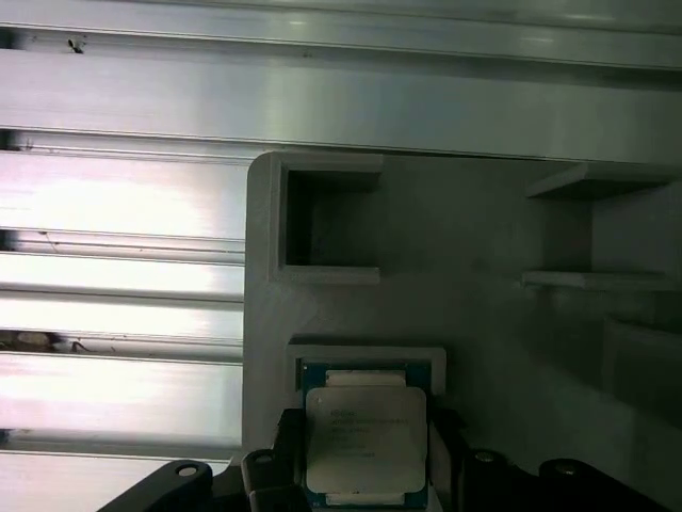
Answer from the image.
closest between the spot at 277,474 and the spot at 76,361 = The spot at 277,474
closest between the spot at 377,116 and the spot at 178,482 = The spot at 178,482
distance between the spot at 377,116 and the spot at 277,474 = 13 centimeters
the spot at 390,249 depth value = 16 centimeters
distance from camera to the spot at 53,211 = 17 centimeters
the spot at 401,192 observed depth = 16 centimeters
